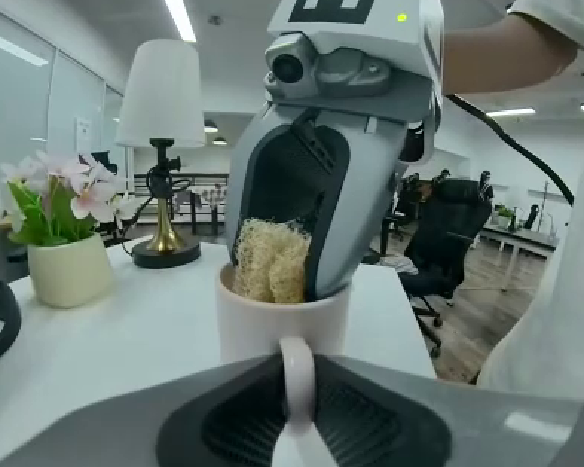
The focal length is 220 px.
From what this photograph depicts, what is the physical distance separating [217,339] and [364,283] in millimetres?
233

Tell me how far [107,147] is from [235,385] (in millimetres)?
3736

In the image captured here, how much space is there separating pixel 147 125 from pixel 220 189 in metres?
2.849

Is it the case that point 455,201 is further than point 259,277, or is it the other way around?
point 455,201

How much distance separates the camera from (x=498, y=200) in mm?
3648

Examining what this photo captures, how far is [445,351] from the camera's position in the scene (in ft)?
3.799

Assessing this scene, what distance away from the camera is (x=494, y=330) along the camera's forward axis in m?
1.316

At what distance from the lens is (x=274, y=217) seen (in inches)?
5.77

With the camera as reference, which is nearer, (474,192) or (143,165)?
(474,192)

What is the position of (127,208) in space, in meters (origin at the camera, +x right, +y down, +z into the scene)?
(-0.274, -0.043, 0.324)

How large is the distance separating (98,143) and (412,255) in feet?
12.205

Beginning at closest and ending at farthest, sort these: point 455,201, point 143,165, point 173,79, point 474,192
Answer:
point 173,79
point 474,192
point 455,201
point 143,165

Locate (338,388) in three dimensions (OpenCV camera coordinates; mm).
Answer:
(18, 62, 77)

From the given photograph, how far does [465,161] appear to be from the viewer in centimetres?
421.2

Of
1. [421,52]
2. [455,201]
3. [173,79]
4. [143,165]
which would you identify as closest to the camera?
[421,52]

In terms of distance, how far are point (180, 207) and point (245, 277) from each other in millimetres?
3623

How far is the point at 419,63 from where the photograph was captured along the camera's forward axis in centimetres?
8.2

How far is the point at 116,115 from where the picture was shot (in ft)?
8.585

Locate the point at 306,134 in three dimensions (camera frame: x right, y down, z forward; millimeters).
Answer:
(9, -60, 130)

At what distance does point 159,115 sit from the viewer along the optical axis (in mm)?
290

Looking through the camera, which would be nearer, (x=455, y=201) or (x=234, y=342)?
(x=234, y=342)

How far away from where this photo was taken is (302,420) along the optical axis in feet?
0.296

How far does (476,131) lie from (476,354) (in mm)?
5115
